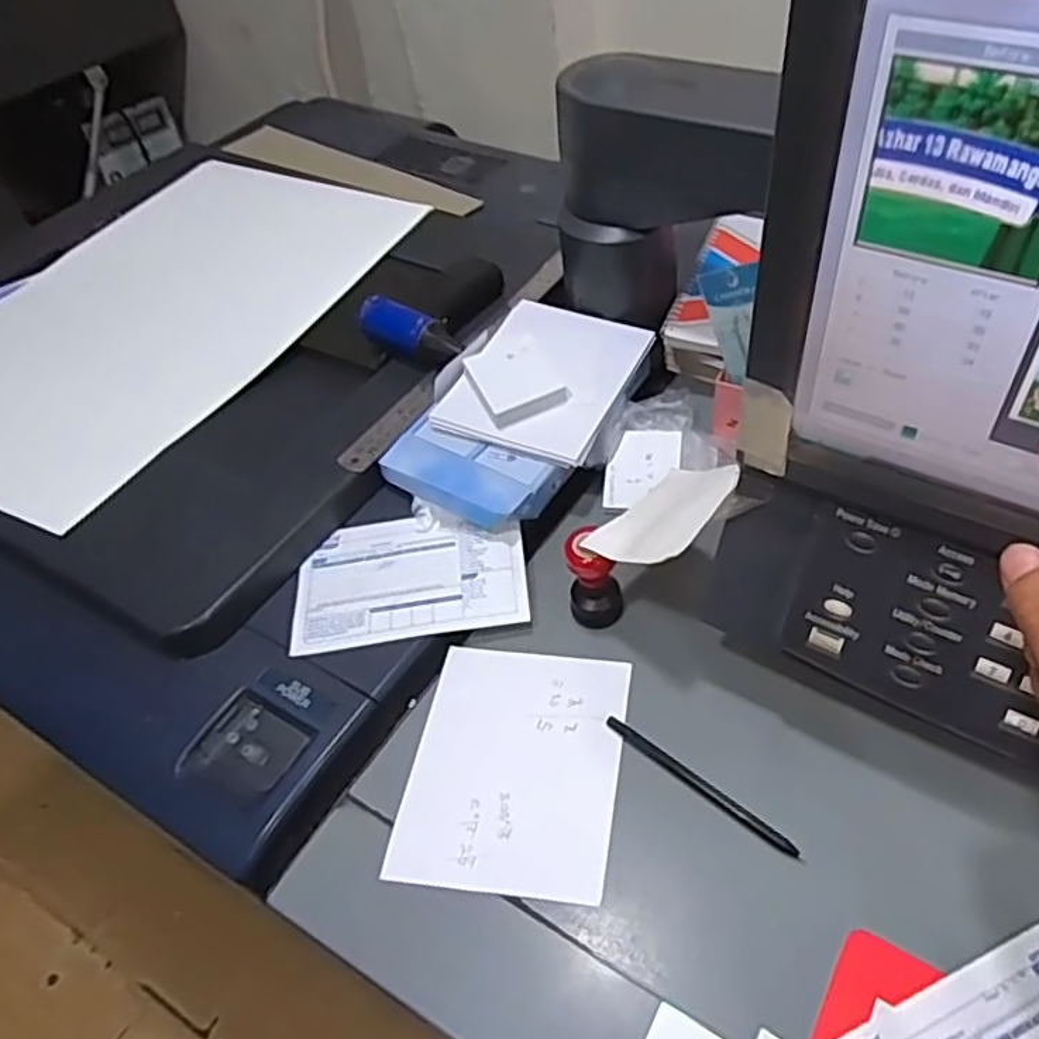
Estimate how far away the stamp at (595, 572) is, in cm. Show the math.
Opposite edges: (587, 527), (599, 630)
Real size across the line of sight ≈ 7.1 cm
Size in pixels = √((599 - 587)² + (630 - 527)²) = 104 px
Focal length ≈ 790 px
Depth = focal length × real size / size in pixels = 790 × 7.1 / 104 = 53.9 cm
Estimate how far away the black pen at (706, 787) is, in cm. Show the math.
Opposite edges: (606, 719), (800, 858)
Real size across the line of sight ≈ 14.5 cm
Size in pixels = √((800 - 606)² + (858 - 719)²) = 239 px
Depth = focal length × real size / size in pixels = 790 × 14.5 / 239 = 47.9 cm
